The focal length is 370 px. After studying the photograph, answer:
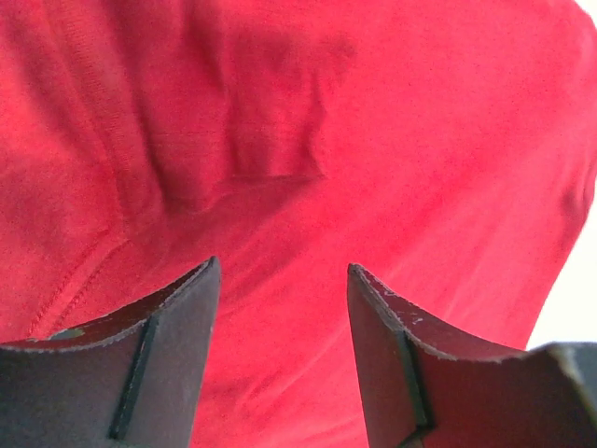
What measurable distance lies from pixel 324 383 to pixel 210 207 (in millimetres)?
183

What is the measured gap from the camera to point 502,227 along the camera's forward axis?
13.20 inches

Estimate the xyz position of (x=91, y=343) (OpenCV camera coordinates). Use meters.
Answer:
(-0.038, 0.021, 0.066)

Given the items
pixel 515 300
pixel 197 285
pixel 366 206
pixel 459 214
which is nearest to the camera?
pixel 197 285

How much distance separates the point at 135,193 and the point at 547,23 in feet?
0.959

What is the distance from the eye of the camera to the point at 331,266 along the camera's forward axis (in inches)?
9.22

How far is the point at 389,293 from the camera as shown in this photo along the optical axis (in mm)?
109

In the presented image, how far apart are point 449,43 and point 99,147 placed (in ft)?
0.651

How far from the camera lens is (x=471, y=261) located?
33.1 centimetres

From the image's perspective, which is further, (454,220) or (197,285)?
(454,220)

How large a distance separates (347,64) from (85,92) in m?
0.118

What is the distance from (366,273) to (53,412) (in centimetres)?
9.9

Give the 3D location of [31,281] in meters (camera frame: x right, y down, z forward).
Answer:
(-0.108, 0.022, 0.146)

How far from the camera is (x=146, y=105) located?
143mm

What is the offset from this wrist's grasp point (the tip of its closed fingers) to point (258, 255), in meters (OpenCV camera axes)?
(-0.015, -0.002, 0.053)

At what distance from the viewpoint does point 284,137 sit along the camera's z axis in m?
0.181

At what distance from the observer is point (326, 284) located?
0.239 metres

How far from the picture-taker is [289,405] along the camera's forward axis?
10.71 inches

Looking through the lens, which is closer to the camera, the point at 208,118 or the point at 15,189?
the point at 15,189

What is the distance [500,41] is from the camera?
0.237 meters

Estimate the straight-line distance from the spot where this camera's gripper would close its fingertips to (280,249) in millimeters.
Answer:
59

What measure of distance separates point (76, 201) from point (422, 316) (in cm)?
13.4

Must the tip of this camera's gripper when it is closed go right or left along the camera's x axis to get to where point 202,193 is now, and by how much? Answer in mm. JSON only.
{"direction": "left", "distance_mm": 38}

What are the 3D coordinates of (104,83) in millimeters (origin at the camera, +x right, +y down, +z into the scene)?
(-71, -52, 133)

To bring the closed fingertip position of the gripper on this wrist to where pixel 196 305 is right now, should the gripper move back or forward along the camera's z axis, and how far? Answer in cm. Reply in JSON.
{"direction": "back", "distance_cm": 3.3}

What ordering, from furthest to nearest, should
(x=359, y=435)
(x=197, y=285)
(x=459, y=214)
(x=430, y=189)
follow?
(x=359, y=435) → (x=459, y=214) → (x=430, y=189) → (x=197, y=285)

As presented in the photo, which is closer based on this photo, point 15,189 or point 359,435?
point 15,189
